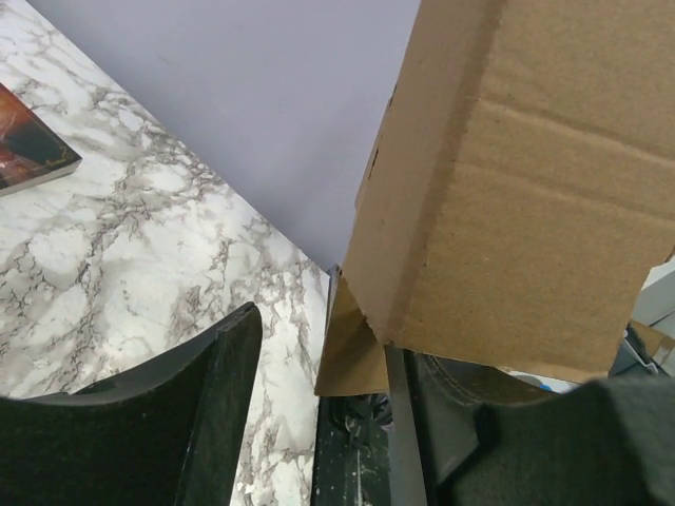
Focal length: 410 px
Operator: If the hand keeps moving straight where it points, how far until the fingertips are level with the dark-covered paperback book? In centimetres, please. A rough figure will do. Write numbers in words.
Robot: twenty-six centimetres
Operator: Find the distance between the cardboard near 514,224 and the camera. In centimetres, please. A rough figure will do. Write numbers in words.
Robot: eight centimetres
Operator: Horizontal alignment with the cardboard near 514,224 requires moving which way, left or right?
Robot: right
